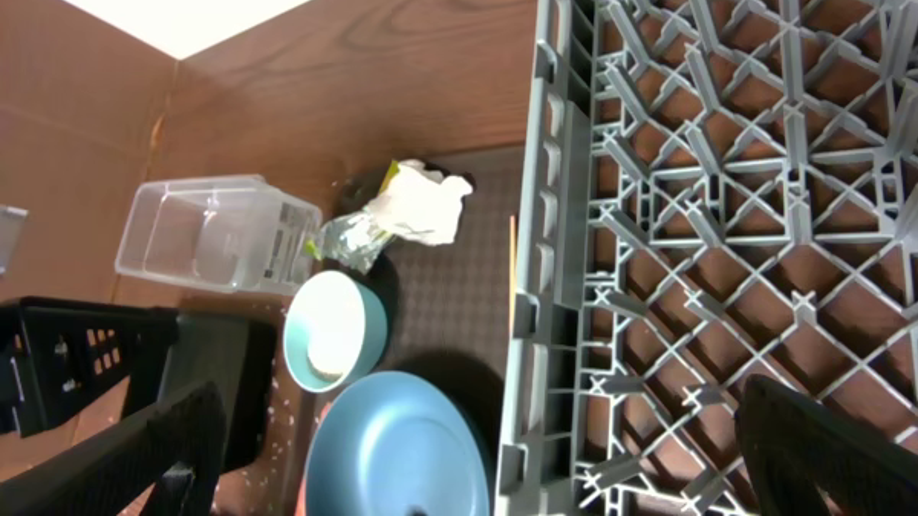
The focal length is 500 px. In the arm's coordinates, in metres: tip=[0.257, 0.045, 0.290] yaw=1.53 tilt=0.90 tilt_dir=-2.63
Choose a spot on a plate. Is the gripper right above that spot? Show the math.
Plate: at (395, 464)
Where the gripper would land: (699, 404)
Offset right in the image ≈ -0.289 m
Offset up in the image ≈ -0.061 m
Image right, in the arm's axes = (cos(yaw), sin(yaw)) = (cos(1.53), sin(1.53)) = (0.041, 0.999)
Image up, in the arm's axes = (-sin(yaw), cos(yaw)) = (-0.999, 0.041)
Move = offset right × image right + offset up × image up = -0.289 × (0.041, 0.999) + (-0.061) × (-0.999, 0.041) = (0.049, -0.291) m
Target = tip + move = (0.257, 0.045) + (0.049, -0.291) = (0.306, -0.246) m
Distance to move = √(0.049² + (-0.291)²) = 0.295 m
Lined up (within 0.02 m)? 0.295 ≥ 0.02, so no
